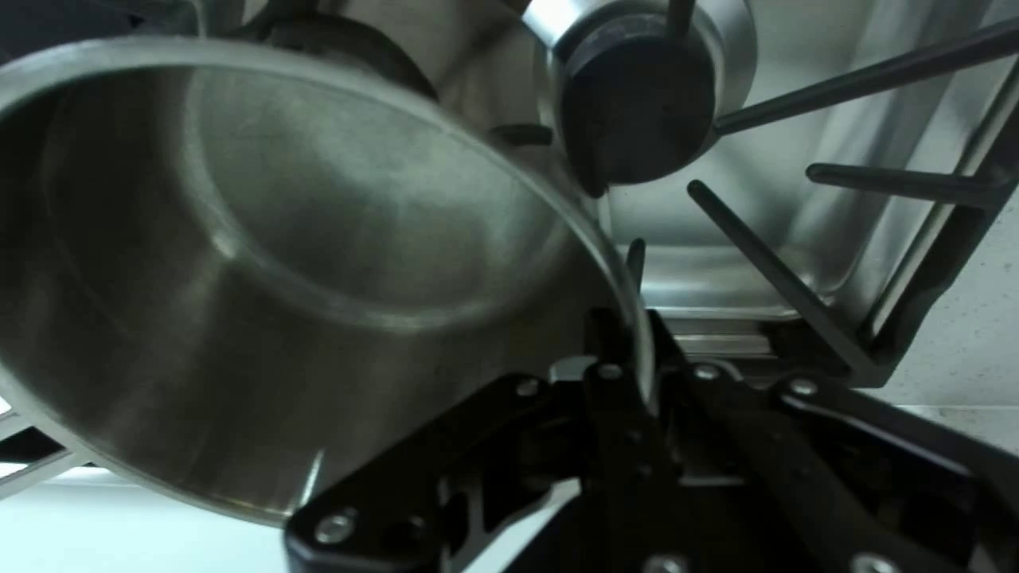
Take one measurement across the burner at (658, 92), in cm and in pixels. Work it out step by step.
Actual size: about 6.4 cm
Endpoints: (562, 119), (713, 77)
Size in the image = sqrt((713 - 562)^2 + (119 - 77)^2) = 157 px
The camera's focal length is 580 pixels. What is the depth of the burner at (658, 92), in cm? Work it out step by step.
Depth = focal length * actual size / size in the image = 580 * 6.4 / 157 = 23.6 cm
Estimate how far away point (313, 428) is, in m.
0.218
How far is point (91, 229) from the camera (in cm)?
18.1
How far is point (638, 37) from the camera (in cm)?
23.2
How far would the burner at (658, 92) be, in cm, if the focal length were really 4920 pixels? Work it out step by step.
Depth = focal length * actual size / size in the image = 4920 * 6.4 / 157 = 200.6 cm
